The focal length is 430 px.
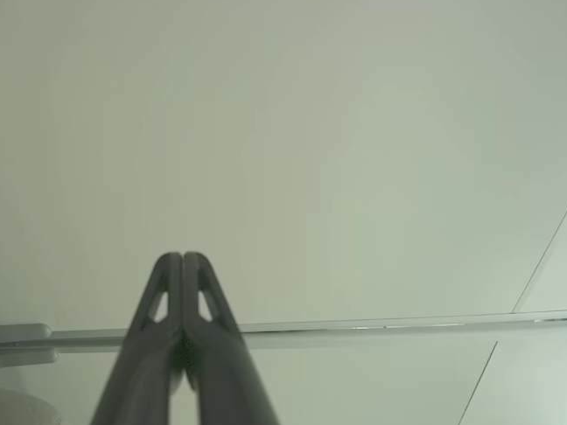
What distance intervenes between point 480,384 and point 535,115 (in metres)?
0.654

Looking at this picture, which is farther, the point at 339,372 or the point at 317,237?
the point at 339,372

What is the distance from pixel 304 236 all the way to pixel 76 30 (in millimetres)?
507

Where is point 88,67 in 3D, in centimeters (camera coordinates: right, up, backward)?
(-27.8, 21.1, -58.4)

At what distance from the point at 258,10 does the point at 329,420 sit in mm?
952

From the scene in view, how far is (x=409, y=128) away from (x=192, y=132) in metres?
0.347

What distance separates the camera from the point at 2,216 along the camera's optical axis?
66.0 centimetres

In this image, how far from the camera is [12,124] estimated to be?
1.946 ft

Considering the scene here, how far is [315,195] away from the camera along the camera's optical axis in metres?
0.774

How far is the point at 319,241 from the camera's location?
0.825 metres

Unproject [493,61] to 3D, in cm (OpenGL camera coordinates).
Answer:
(31.1, 22.6, -71.8)

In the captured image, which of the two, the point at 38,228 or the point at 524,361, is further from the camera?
the point at 524,361

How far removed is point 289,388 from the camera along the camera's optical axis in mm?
1012

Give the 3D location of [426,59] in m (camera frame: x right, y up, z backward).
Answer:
(0.207, 0.225, -0.694)

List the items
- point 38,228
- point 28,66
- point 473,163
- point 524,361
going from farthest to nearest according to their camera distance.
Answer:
point 524,361 → point 473,163 → point 38,228 → point 28,66

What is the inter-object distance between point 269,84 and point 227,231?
0.266 meters

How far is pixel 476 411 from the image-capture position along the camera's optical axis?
115.8cm

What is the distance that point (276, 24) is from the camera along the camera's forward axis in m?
0.620

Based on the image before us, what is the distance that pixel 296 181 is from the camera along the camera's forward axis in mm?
751

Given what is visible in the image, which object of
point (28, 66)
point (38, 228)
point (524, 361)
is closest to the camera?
point (28, 66)

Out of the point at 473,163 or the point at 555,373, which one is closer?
the point at 473,163

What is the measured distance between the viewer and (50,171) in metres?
0.644

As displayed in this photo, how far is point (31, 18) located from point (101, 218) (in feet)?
1.067
